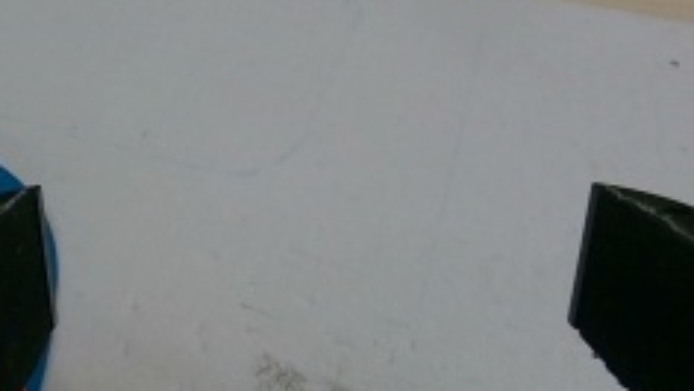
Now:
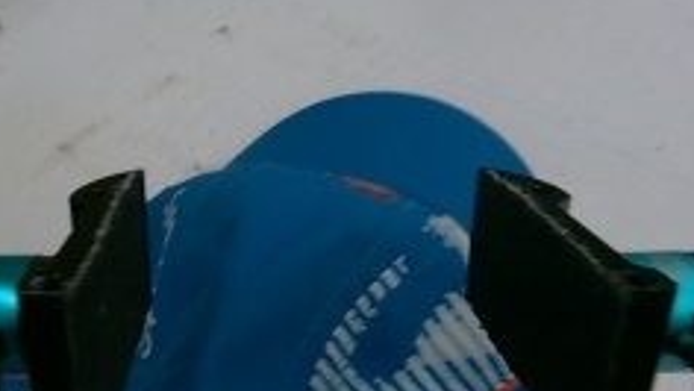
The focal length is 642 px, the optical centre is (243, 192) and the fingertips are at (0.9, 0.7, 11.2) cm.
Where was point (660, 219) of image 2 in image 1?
[136, 194]
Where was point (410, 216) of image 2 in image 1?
out of view
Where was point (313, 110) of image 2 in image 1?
out of view
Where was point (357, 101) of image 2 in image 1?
out of view
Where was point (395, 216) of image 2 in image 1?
out of view
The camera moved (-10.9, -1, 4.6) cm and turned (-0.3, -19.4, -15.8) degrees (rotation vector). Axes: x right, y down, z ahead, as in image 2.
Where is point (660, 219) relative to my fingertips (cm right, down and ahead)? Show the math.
In image 1: (136, 194)
Lens distortion: small
Corrected for the turn = (136, 194) rotated by (0.3, 19.4, 15.8) degrees = (357, 191)
Shift in x = 357 - 660 = -303 px
Pixels from centre = 357 - 243 = 114 px
Depth = (focal length * move right - pixels from centre * move ahead) / shift = (642 * (-10.9) - 114 * 4.6) / (-303) = (-6997.8 - 524.4) / (-303) = -7522.2 / (-303) = 24.8 cm
Right of the camera: about 16.3 cm
Down from the camera: about 1.0 cm
Offset = (right, down, depth) - fingertips = (16.3, 1.0, 24.8) - (0.9, 0.7, 11.2) = (15.4, 0.3, 13.6) cm
Between the fingers? no
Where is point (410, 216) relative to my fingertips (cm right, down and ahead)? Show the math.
In image 1: out of view, so can't triangulate
Estimated depth: about 14.0 cm
Right of the camera = (x - centre x) * depth / focal length = (410 - 243) * 14.0 / 642 = 3.6 cm
Down from the camera = (y - centre y) * depth / focal length = (216 - 192) * 14.0 / 642 = 0.5 cm
Offset = (right, down, depth) - fingertips = (3.6, 0.5, 14.0) - (0.9, 0.7, 11.2) = (2.7, -0.2, 2.8) cm
Between the fingers? no
